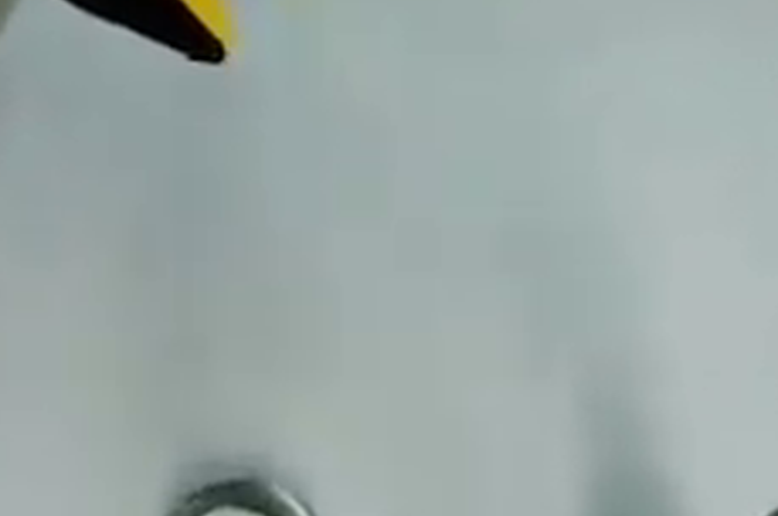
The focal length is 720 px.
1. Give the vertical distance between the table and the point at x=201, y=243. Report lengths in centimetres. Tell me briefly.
Its height is 0.0 centimetres.
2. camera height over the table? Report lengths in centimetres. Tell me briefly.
It's 15.5 centimetres up.
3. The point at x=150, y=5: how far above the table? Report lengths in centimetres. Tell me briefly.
Its height is 8.9 centimetres.
